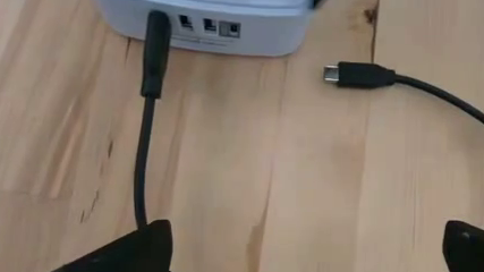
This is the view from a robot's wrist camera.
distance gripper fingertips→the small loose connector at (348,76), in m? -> 0.102
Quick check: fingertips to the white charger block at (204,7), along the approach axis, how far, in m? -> 0.061
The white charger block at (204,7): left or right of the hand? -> left
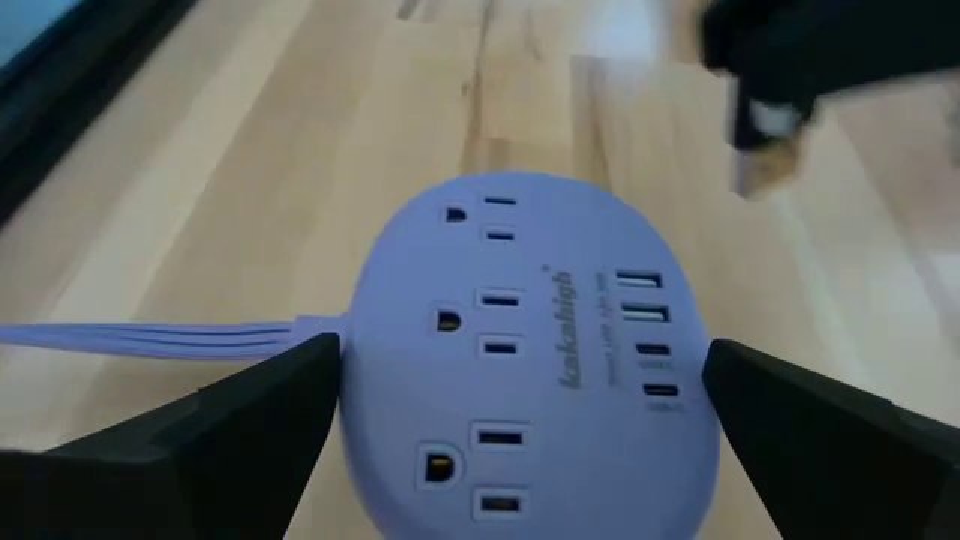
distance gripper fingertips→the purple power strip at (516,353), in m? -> 0.003
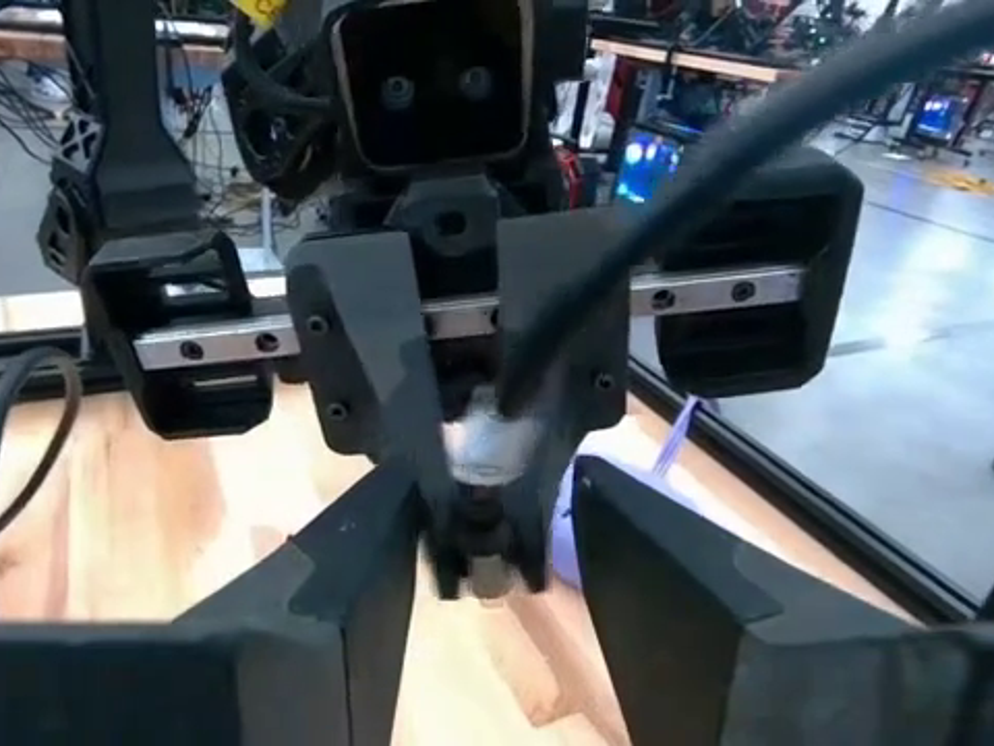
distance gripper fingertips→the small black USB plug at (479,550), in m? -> 0.011
